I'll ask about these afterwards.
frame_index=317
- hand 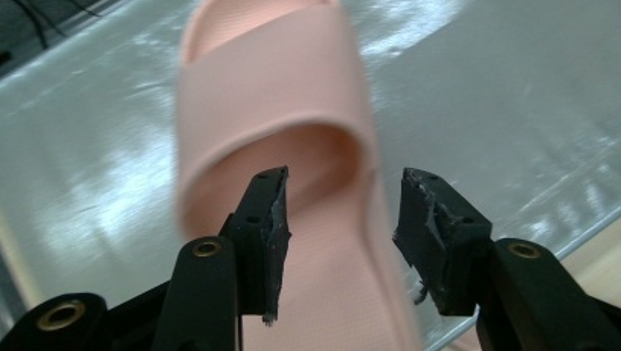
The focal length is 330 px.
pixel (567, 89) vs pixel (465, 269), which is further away pixel (567, 89)
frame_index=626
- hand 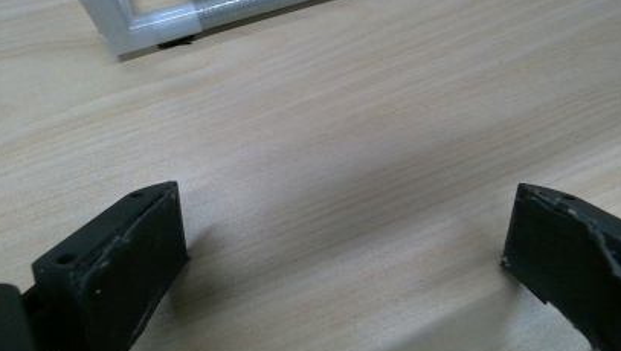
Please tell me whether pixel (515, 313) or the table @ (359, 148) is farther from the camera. the table @ (359, 148)
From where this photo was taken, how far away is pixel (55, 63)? roughly 137 millimeters
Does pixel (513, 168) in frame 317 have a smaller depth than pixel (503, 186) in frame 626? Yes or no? no
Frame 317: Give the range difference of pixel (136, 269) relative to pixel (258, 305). roughly 284 millimeters
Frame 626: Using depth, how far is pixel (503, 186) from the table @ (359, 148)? roughly 51 millimeters
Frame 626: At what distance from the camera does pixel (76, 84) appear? roughly 132 millimeters
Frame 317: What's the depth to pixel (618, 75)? roughly 369 millimeters
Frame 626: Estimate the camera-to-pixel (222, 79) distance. roughly 133 millimeters
